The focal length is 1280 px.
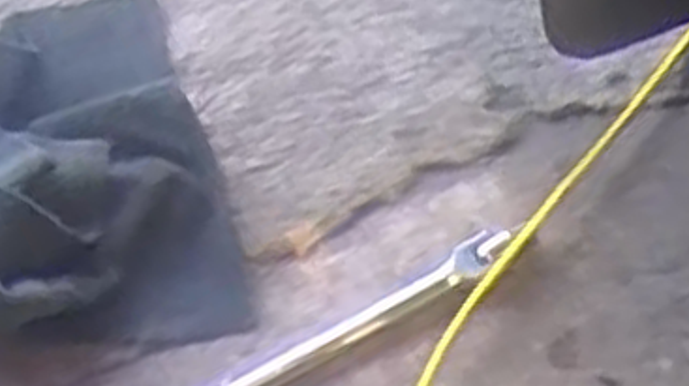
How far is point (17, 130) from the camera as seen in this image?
73.3cm

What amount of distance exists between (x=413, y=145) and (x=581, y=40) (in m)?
0.271

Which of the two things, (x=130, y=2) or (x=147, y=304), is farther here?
(x=130, y=2)

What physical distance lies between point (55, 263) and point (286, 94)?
179 millimetres

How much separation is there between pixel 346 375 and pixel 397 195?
12.4cm

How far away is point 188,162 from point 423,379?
7.48 inches

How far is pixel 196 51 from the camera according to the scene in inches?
31.30

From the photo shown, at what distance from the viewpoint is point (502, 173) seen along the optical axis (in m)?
0.803

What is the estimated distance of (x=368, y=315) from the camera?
29.35 inches

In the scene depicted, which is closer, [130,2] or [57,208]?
[57,208]

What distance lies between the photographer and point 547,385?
2.381ft

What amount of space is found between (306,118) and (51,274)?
0.183 metres

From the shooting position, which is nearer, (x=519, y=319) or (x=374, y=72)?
(x=519, y=319)

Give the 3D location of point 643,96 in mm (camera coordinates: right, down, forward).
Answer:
(186, -60, 807)

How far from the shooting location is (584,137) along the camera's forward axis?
811 millimetres

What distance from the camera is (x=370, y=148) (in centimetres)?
79.2

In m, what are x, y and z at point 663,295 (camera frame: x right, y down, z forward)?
(0.186, 0.059, 0.742)

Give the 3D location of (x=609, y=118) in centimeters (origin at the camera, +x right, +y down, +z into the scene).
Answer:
(16.7, -4.7, 81.5)

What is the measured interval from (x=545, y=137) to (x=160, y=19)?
0.823ft

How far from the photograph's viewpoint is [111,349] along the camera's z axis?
28.78 inches

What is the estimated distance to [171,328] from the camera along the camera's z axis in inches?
29.17
